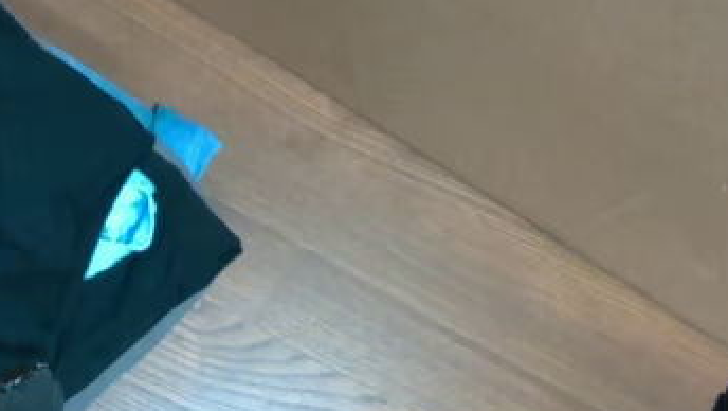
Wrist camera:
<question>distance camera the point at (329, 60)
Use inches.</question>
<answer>26.7 inches</answer>
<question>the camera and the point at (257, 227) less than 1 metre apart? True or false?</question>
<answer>true</answer>
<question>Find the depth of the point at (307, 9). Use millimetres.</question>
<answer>633 millimetres</answer>
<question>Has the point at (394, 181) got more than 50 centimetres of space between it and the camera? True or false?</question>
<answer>true</answer>
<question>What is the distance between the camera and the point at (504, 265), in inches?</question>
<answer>29.2 inches</answer>
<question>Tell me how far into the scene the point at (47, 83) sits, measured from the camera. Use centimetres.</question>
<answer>45.7 centimetres</answer>
